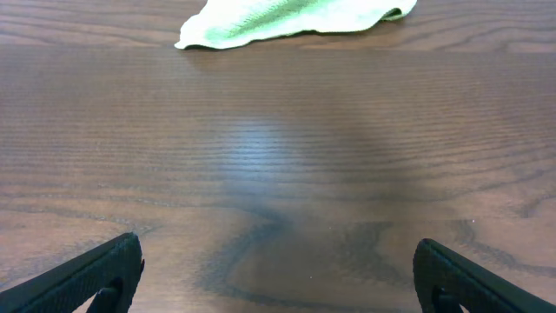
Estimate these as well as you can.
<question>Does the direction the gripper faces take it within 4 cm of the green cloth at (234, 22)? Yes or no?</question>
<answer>No</answer>
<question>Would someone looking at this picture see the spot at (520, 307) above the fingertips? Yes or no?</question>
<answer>No</answer>
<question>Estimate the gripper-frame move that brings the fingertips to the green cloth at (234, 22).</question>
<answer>3.9 cm left, 7.5 cm up, 21.6 cm forward</answer>
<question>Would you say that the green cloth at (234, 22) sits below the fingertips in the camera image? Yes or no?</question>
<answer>No</answer>
